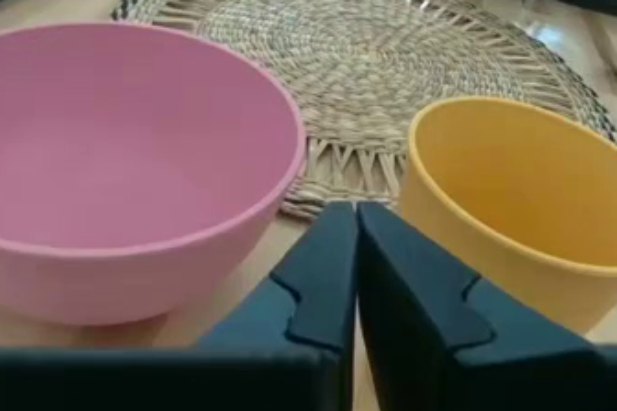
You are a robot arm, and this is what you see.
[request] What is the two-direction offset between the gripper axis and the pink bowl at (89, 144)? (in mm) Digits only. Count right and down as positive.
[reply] [-113, 48]
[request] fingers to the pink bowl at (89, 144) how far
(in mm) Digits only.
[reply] 206
